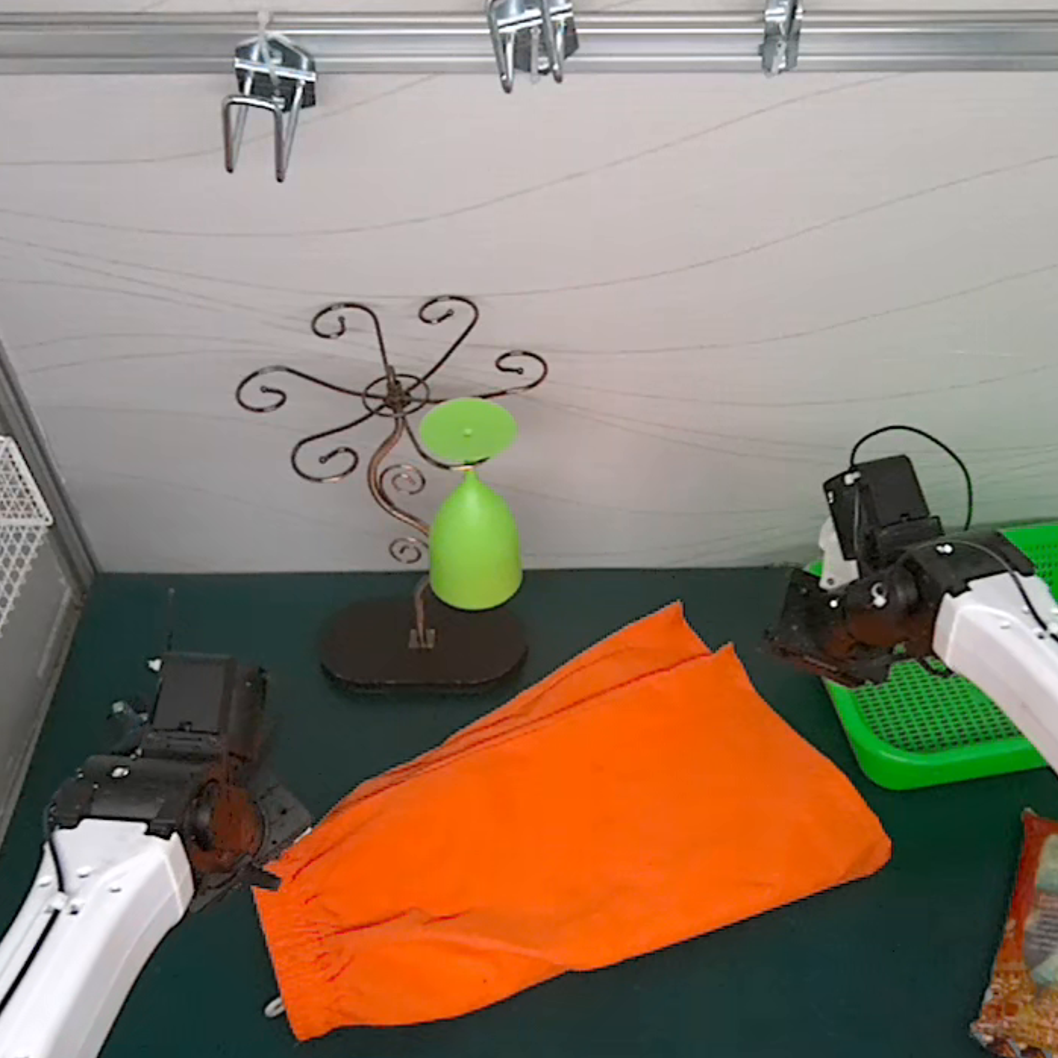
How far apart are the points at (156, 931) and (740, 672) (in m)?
0.697
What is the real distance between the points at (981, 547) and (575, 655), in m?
0.517
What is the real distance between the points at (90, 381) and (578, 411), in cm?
46.3
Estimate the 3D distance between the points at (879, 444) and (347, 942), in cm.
56.0
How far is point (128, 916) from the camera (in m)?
0.524
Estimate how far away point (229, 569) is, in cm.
125.6
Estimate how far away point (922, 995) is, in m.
0.930
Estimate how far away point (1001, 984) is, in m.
0.906
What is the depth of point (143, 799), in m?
0.578
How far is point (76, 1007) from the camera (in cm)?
48.0
